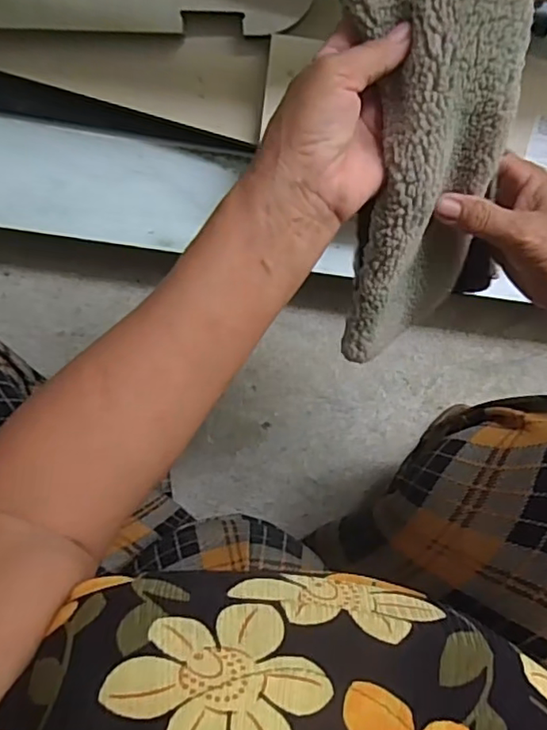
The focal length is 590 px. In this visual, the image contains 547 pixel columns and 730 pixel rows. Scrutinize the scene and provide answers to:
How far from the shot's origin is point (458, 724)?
211 mm

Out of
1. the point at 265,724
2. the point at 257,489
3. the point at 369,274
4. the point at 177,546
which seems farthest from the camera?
the point at 257,489

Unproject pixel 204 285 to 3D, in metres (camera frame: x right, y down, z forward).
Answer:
(-0.032, -0.039, 0.294)

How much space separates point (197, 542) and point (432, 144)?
27.1 centimetres

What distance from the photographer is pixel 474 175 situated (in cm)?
32.5

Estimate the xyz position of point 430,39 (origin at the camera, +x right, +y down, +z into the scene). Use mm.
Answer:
(78, -160, 280)

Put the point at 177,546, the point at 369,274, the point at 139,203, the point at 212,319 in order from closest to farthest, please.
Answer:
1. the point at 212,319
2. the point at 369,274
3. the point at 177,546
4. the point at 139,203

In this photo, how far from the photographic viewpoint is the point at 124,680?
0.674 ft

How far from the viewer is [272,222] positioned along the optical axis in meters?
0.291

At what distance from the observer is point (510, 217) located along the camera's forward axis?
0.329 metres

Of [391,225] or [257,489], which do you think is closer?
[391,225]

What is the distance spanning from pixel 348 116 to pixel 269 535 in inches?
10.03

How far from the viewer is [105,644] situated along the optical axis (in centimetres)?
22.0

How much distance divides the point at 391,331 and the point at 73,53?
1.208ft

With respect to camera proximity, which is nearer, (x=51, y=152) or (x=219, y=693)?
(x=219, y=693)

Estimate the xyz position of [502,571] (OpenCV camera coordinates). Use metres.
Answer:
(0.104, 0.094, 0.255)

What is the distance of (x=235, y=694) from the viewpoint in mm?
207

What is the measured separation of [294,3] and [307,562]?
0.437m

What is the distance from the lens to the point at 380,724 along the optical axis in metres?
0.210

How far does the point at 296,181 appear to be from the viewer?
28.6 centimetres

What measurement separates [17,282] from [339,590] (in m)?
0.501

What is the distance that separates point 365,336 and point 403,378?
0.260 m
